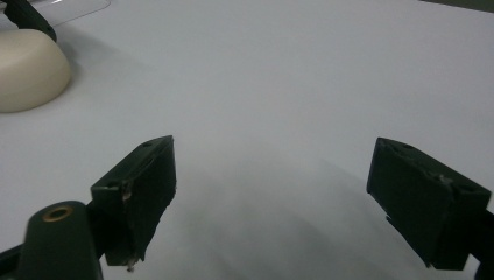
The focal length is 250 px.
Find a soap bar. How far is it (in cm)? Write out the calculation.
Position in the image: (35, 68)
Edges: (35, 30), (35, 106)
Span in pixels = 106 - 30 = 76 px
Real span ~ 5.6 cm
Distance = focal length * real span / span in pixels = 250 * 5.6 / 76 = 18.4 cm
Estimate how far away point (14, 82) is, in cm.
16.7
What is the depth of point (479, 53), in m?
0.229
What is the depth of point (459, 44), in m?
0.239
